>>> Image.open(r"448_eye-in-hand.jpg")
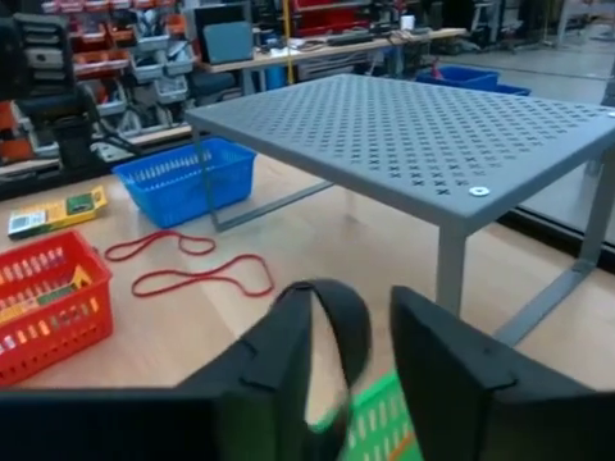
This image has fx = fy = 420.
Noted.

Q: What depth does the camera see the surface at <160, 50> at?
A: 2062 millimeters
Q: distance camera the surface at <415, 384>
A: 85 millimeters
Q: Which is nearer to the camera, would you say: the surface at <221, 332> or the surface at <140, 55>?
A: The surface at <221, 332>
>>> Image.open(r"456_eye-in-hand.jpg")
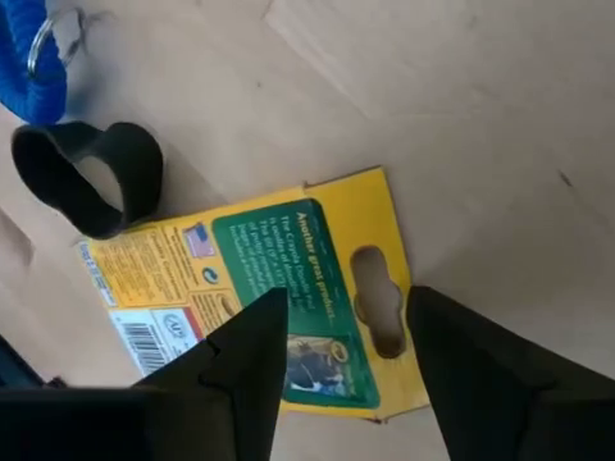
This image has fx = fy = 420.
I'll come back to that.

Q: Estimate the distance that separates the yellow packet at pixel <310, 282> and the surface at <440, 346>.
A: 37 millimeters
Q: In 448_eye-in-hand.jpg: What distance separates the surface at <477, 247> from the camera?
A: 407 millimeters
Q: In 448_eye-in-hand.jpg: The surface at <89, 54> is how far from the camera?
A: 2012 millimeters
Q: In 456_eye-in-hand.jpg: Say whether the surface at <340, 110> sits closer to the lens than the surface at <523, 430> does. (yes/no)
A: No
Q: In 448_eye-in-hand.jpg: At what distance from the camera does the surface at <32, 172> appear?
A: 643 millimeters
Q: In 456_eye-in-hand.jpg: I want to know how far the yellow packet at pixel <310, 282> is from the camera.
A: 110 millimeters
